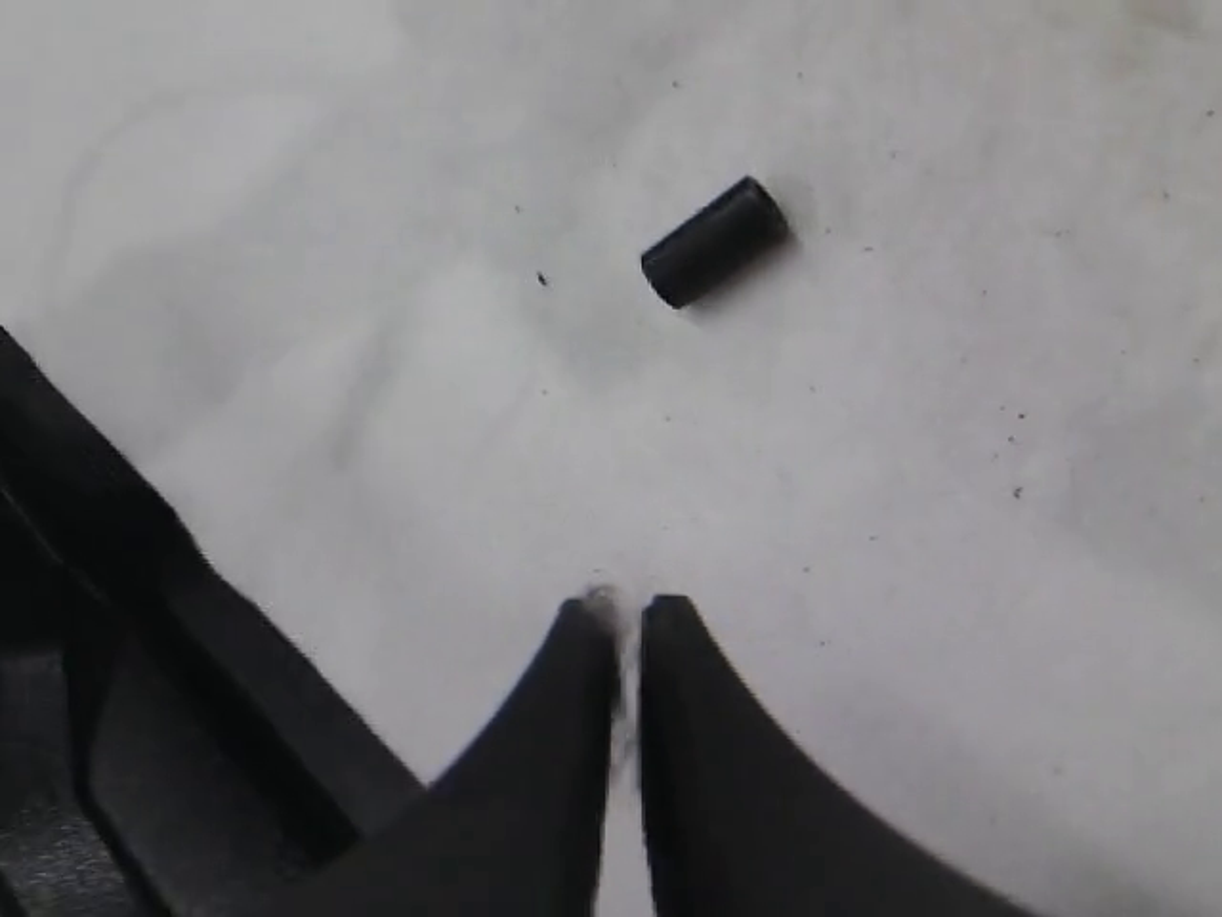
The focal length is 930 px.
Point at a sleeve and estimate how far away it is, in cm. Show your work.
Pixel: (716, 241)
Edge pixels: (655, 292), (775, 201)
Span in the image = √((775 − 655)² + (292 − 201)²) = 151 px
Physical span ≈ 3.4 cm
Depth = focal length × physical span ÷ span in the image = 930 × 3.4 ÷ 151 = 20.9 cm
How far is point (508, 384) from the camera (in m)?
0.256
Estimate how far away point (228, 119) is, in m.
0.315
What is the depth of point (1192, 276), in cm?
18.1
